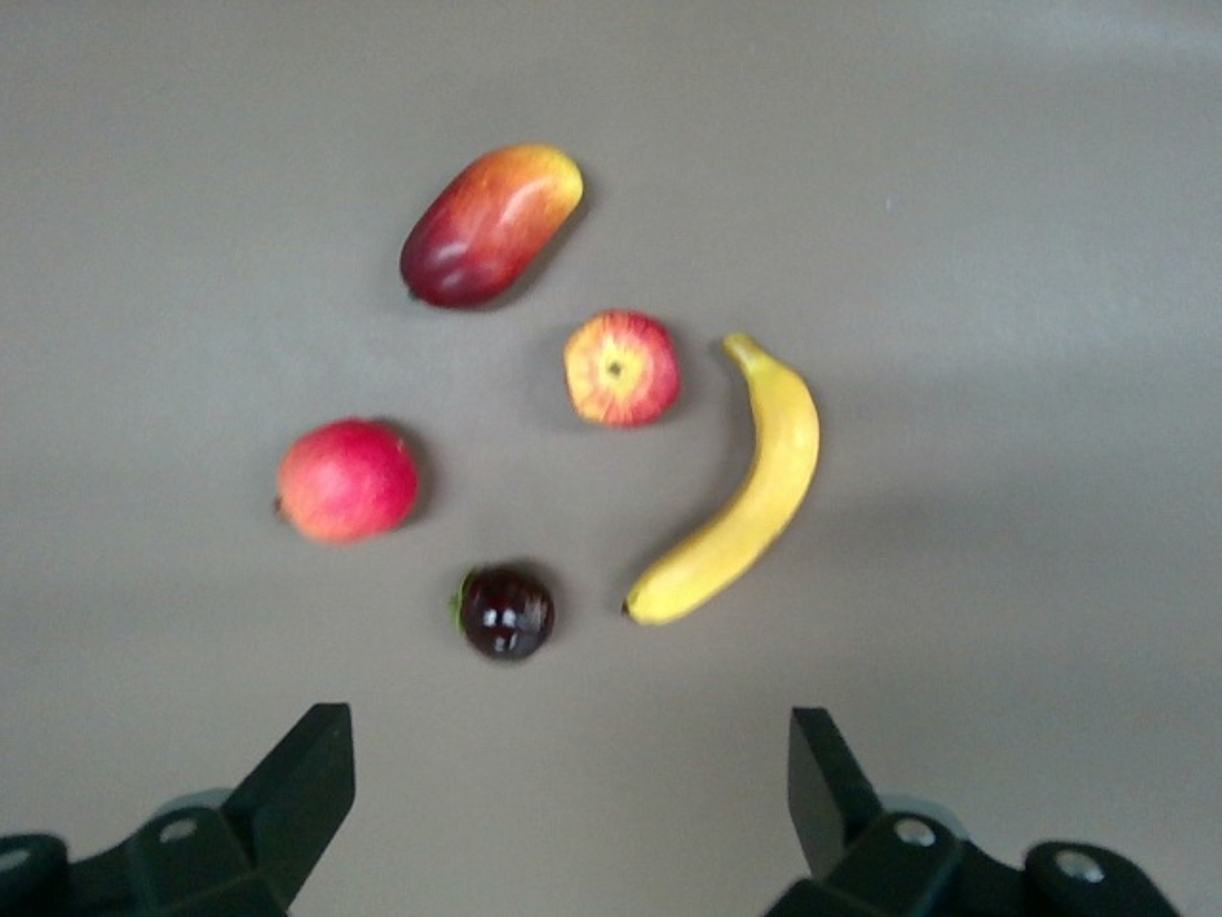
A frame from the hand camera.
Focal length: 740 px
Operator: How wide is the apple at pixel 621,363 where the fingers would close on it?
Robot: 6.4 centimeters
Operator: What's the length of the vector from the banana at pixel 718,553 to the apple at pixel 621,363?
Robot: 13.2 centimeters
